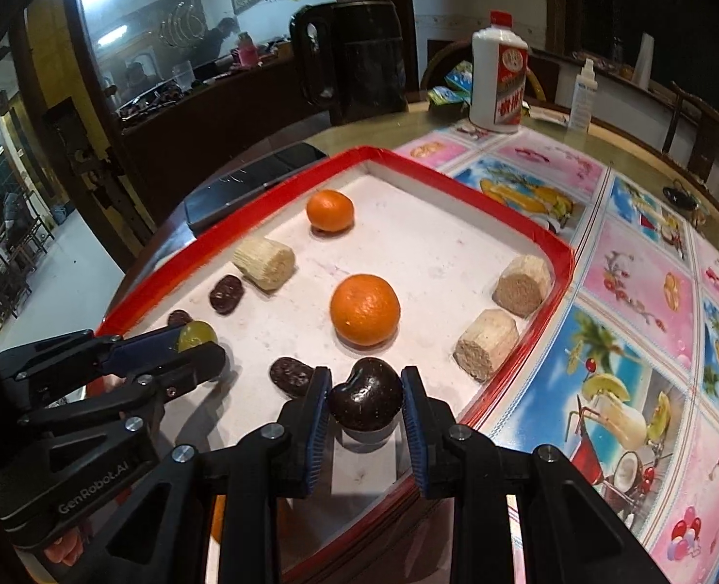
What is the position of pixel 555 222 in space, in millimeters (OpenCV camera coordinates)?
(170, -62, 214)

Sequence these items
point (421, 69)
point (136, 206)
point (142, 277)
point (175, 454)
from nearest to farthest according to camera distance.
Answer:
point (175, 454)
point (142, 277)
point (136, 206)
point (421, 69)

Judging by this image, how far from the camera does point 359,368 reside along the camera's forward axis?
0.110 metres

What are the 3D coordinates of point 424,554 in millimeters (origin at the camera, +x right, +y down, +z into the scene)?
(29, 118, 93)

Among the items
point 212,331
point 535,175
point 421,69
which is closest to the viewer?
point 212,331

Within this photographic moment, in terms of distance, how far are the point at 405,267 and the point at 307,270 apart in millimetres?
65

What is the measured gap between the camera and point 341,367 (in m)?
0.155

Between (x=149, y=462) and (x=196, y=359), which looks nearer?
(x=149, y=462)

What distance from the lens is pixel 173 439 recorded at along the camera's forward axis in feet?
0.439

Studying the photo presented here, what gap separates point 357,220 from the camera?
22.5cm

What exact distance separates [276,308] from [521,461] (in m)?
0.157

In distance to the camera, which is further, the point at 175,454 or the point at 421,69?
the point at 421,69

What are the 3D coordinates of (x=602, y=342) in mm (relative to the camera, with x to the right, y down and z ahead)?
(157, 31, 143)

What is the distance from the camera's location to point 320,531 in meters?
0.104

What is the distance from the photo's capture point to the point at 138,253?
3.361 feet

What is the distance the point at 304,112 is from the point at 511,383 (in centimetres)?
132.2

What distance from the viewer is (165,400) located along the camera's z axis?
0.324 ft

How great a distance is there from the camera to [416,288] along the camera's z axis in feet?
0.593

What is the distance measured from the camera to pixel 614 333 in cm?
14.5

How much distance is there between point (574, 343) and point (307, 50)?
49.1 cm

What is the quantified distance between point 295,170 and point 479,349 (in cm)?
24.9

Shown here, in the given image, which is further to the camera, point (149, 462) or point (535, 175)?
point (535, 175)

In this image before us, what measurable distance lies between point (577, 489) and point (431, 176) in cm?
22.0
